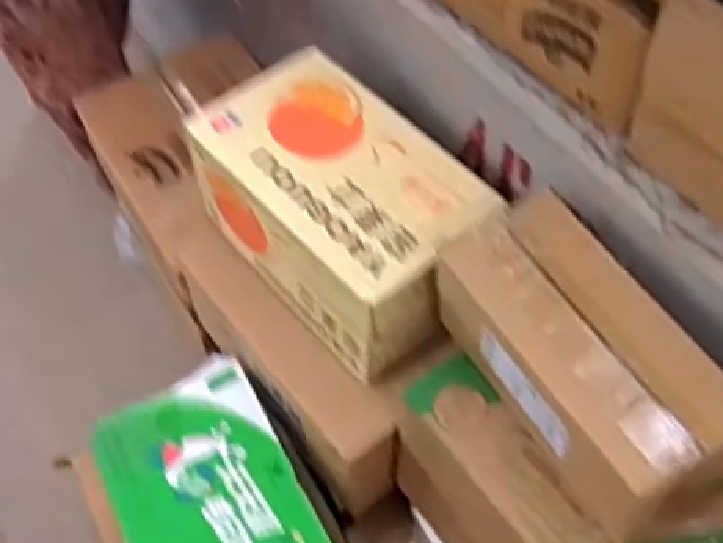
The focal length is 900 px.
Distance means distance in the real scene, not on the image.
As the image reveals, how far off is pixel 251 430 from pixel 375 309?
280 millimetres

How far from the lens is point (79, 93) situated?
1.553 meters

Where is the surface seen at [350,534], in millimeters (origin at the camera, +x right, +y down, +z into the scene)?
(-15, 364, 1236)

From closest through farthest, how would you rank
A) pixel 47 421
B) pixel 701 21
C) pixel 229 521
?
1. pixel 701 21
2. pixel 229 521
3. pixel 47 421

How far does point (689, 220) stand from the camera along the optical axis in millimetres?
835

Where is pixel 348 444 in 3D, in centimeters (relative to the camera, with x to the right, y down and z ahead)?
(-1.5, 20.3, 104.7)

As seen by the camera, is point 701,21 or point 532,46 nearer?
point 701,21

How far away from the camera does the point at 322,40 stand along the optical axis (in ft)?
4.077

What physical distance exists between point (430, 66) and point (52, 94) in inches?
30.51

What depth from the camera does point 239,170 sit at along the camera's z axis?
3.353 ft

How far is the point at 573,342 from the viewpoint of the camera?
2.631 ft

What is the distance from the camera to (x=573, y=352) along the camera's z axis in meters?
0.797

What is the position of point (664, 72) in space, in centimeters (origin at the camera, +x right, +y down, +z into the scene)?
(25.9, -17.0, 77.4)

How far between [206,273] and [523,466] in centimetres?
49.9

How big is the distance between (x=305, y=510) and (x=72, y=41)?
87.4cm

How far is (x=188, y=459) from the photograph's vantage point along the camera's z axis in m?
1.100

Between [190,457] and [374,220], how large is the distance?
0.381 metres

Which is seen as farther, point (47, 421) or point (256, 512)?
point (47, 421)

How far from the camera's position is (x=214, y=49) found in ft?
5.171

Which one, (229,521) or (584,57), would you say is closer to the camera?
(584,57)

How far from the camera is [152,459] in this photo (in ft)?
3.626

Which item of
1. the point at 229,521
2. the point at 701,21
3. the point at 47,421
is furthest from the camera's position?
the point at 47,421
